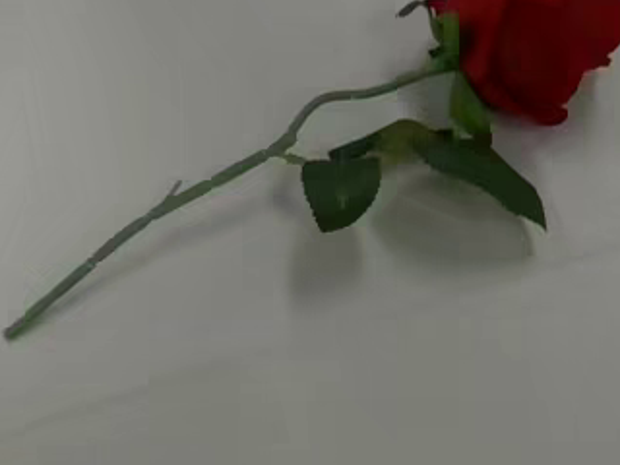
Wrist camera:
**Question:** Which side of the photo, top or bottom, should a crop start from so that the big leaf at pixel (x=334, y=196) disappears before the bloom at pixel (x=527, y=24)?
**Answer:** Bottom.

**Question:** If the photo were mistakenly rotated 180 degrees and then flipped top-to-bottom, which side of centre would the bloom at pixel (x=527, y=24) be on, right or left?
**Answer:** Left.

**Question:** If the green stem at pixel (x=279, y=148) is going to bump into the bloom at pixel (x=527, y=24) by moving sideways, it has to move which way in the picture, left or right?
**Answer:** Right.

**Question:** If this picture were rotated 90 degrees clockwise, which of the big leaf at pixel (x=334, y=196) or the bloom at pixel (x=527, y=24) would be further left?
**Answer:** The big leaf.

